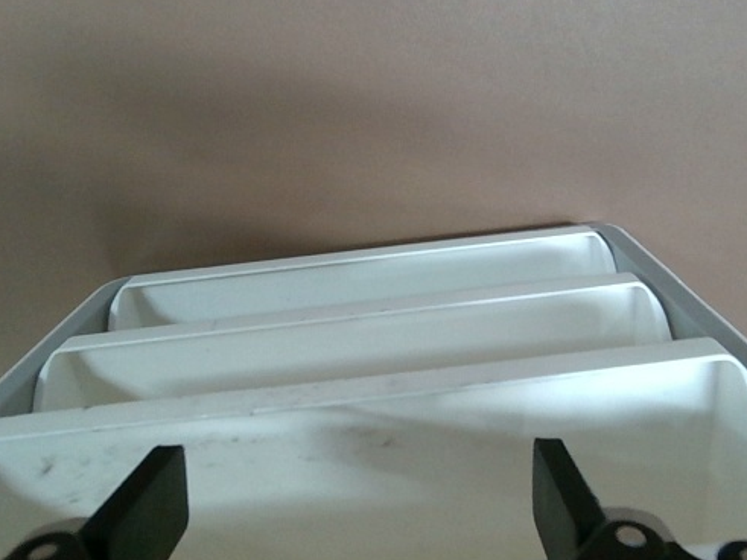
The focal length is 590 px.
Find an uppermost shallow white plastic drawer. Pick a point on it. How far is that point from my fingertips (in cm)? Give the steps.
Where the fingertips would meet: at (363, 454), depth ≈ 16.4 cm
Uppermost shallow white plastic drawer: at (397, 271), depth ≈ 31.3 cm
Ahead = object depth - fingertip depth = 31.3 - 16.4 = 14.9 cm
Right of the fingertips ≈ 0.9 cm
Down from the fingertips ≈ -4.1 cm
Total distance = sqrt(ahead^2 + right^2 + down^2) = sqrt(14.9^2 + 0.9^2 + (-4.1)^2) = 15.5 cm
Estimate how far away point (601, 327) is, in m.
0.248
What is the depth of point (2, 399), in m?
0.222
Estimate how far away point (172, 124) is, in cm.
30.1
